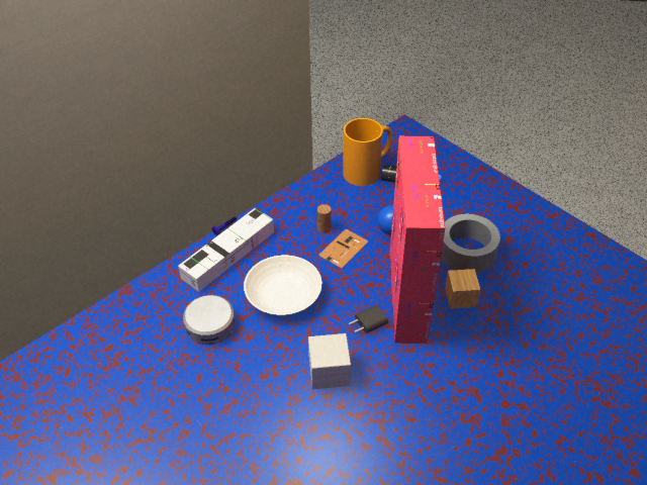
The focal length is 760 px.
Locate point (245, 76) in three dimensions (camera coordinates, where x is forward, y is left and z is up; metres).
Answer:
(1.767, 0.183, 0.389)

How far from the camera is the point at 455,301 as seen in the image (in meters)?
1.307

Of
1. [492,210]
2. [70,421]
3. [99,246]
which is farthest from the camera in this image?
[99,246]

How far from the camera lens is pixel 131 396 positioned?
1.204m

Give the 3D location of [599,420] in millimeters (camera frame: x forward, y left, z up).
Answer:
(1167, -427, -275)

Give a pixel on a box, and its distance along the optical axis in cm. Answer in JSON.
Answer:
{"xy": [225, 250], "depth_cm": 137.2}

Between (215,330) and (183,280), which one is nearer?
(215,330)

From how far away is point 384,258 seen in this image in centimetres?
140.4

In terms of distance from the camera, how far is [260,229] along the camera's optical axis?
4.623ft

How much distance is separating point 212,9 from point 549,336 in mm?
950

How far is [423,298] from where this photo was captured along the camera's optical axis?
3.881 ft

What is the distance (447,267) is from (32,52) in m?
0.846

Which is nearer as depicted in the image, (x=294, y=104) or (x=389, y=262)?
(x=389, y=262)

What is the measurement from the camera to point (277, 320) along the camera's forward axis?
130.6cm

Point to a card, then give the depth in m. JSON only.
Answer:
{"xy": [343, 248], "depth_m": 1.422}

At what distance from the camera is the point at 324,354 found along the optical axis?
1183 mm

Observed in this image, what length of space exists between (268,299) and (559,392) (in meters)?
0.510

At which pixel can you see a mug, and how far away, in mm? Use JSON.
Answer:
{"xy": [364, 154], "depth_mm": 1480}

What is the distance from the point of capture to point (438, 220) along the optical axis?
107.8 centimetres

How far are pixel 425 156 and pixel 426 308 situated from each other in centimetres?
24.1
